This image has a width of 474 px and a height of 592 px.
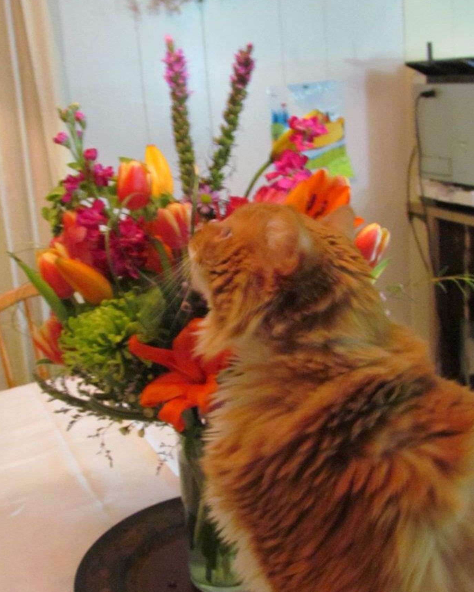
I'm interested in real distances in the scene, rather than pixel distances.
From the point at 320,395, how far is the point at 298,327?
2.7 inches

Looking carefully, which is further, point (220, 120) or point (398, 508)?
point (220, 120)

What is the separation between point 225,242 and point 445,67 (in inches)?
73.0

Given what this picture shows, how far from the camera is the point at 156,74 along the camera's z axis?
2.13 m

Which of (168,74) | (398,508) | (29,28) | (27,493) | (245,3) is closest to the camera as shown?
(398,508)

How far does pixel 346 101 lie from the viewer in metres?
2.46

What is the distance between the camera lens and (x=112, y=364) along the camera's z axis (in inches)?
28.9

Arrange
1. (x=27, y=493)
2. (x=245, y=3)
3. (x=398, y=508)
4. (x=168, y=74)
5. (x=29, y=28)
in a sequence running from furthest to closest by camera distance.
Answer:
(x=245, y=3) > (x=29, y=28) > (x=27, y=493) > (x=168, y=74) > (x=398, y=508)

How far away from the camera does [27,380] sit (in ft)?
6.59

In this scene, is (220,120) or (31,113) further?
(220,120)

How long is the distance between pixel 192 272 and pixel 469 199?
5.78ft

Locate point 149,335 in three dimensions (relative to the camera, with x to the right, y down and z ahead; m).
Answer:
(-0.10, 0.04, 0.73)

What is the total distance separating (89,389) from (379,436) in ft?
1.49

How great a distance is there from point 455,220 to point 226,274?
6.30 ft

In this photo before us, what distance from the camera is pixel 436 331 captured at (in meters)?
2.70

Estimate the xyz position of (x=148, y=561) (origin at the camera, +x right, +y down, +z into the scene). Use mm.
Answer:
(-124, 373, 920)

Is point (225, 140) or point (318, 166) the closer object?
point (225, 140)

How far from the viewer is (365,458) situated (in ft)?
1.87

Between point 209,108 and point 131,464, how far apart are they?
1.42 metres

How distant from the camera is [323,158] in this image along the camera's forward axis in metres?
2.46

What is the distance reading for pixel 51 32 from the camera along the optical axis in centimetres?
183

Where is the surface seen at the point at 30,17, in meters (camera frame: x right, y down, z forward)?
(-0.57, -0.77, 1.80)

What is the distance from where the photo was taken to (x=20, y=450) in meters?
1.26
